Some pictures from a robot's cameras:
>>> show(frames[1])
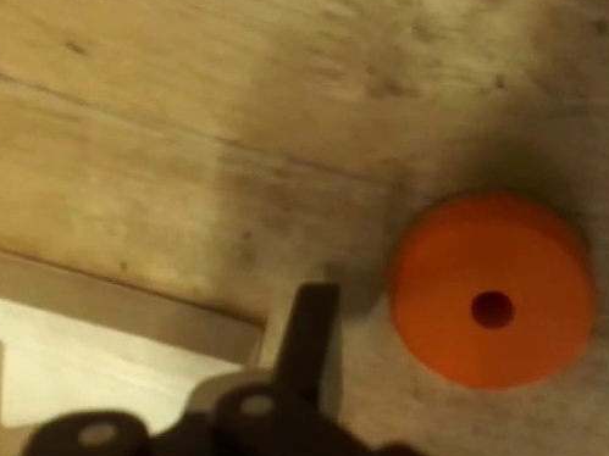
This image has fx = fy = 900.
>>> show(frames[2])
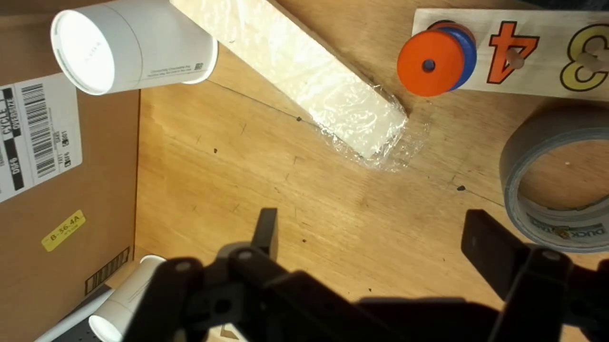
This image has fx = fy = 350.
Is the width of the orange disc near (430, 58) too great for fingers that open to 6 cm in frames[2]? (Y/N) N
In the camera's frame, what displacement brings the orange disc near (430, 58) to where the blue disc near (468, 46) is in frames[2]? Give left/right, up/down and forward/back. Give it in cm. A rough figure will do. 2 cm right, 1 cm up, 0 cm back
